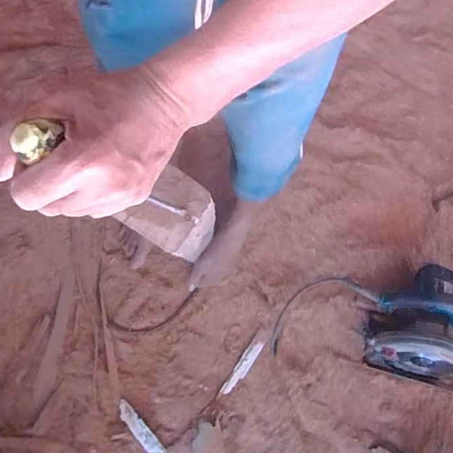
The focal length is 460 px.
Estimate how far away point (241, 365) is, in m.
0.96
